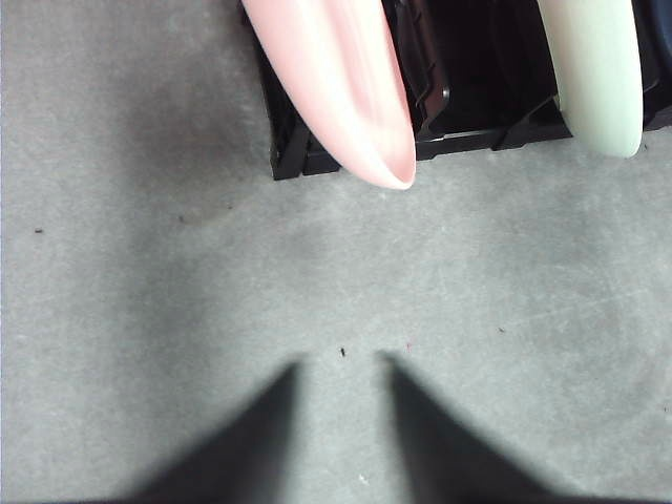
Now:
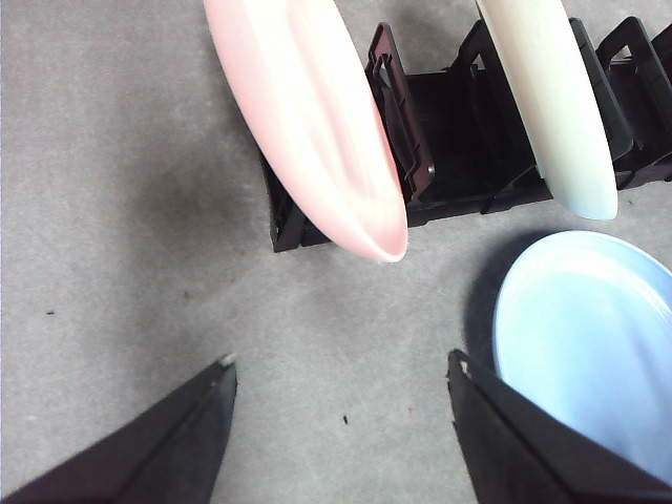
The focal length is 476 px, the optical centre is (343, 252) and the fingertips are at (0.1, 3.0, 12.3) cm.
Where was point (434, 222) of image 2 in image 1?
[442, 156]
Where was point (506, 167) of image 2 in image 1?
[522, 100]
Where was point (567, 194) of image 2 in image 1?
[589, 127]
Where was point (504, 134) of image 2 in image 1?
[523, 62]
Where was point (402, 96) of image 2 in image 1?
[418, 10]
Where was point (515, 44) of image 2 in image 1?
out of view
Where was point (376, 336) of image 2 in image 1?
[377, 271]
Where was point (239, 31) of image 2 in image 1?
out of view
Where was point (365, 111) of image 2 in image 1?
[376, 29]
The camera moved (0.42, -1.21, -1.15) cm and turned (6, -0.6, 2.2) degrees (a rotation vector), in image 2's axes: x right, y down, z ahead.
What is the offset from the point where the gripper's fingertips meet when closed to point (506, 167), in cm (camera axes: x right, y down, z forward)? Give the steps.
In image 1: (522, 100)
Lens distortion: small
With the camera's turn undone = (522, 100) rotated by (-6, 0.6, -2.2) degrees = (518, 146)
Parallax in y = 146 - 167 = -21 px
Pixels from centre = 146 - 252 = -106 px
Depth = (focal length × move down - pixels from centre × move ahead) / parallax = (476 × (-1.21) - (-106) × (-1.15)) / (-21) = (-575.96 - 121.9) / (-21) = -697.86 / (-21) = 33.2 cm
Right of the camera = (x - centre x) × depth / focal length = (506 - 343) × 33.2 / 476 = 11.4 cm
Down from the camera = (y - centre y) × depth / focal length = (167 - 252) × 33.2 / 476 = -5.9 cm
Offset = (right, down, depth) - fingertips = (11.4, -5.9, 33.2) - (0.1, 3.0, 12.3) = (11.3, -8.9, 20.9) cm
Between the fingers? no
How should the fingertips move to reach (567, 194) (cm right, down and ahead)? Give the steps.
In image 1: (589, 127)
Lens distortion: small
With the camera's turn undone = (589, 127) rotated by (-6, 0.6, -2.2) degrees = (586, 169)
Parallax in y = 169 - 194 = -25 px
Pixels from centre = 169 - 252 = -83 px
Depth = (focal length × move down - pixels from centre × move ahead) / parallax = (476 × (-1.21) - (-83) × (-1.15)) / (-25) = (-575.96 - 95.45) / (-25) = -671.41 / (-25) = 26.9 cm
Right of the camera = (x - centre x) × depth / focal length = (567 - 343) × 26.9 / 476 = 12.7 cm
Down from the camera = (y - centre y) × depth / focal length = (194 - 252) × 26.9 / 476 = -3.3 cm
Offset = (right, down, depth) - fingertips = (12.7, -3.3, 26.9) - (0.1, 3.0, 12.3) = (12.6, -6.3, 14.6) cm
Between the fingers? no
